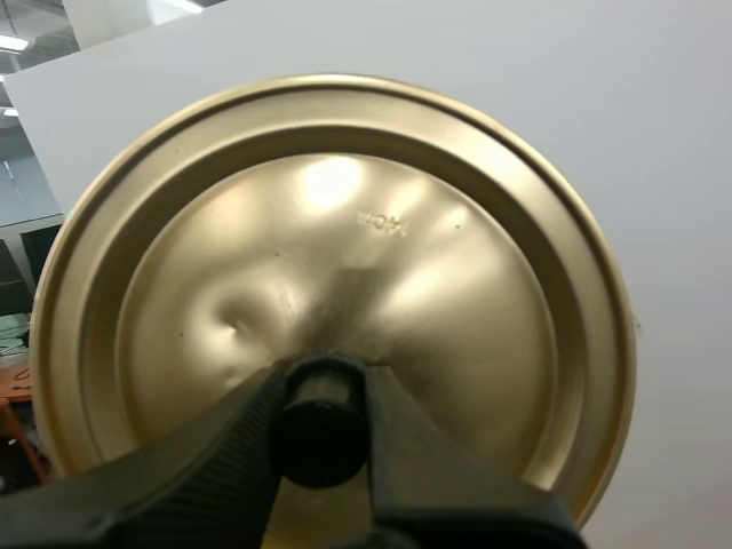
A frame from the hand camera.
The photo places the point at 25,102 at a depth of 54.5 centimeters.
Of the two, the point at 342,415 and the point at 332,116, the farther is the point at 332,116.
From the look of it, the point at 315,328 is 14.2 centimeters from the camera.
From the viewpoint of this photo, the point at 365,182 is 14.6 centimeters away.
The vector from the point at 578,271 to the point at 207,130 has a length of 12.8 centimeters.
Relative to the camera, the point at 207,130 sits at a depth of 14.2 centimeters.
